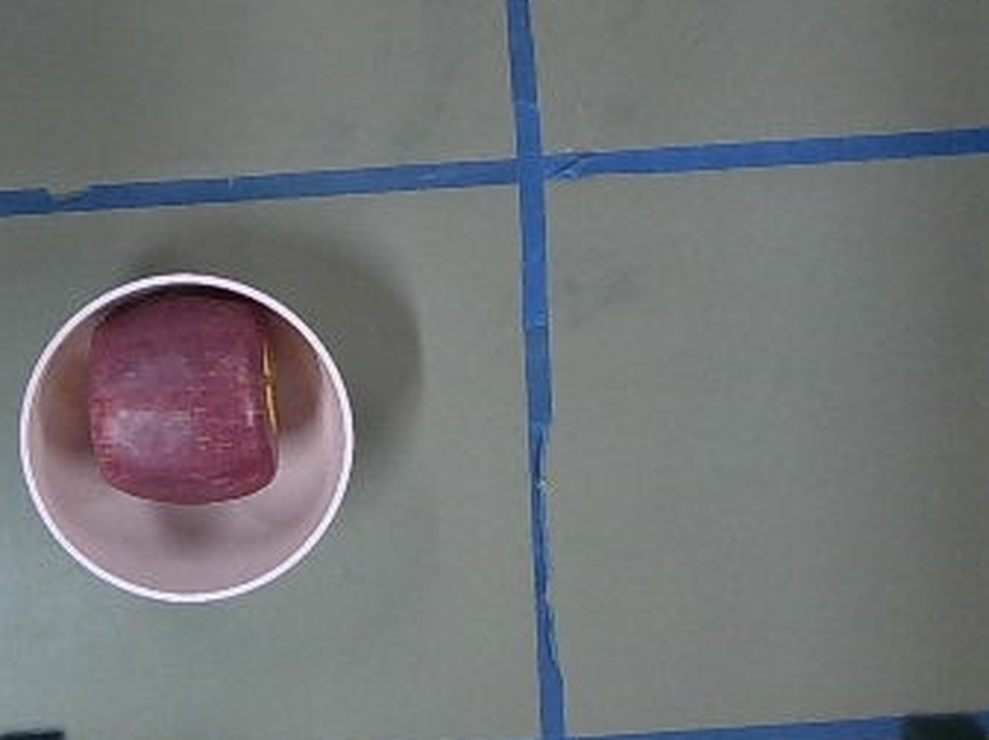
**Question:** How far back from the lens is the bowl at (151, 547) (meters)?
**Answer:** About 0.514 m

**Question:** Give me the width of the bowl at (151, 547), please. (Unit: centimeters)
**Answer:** About 11.9 cm

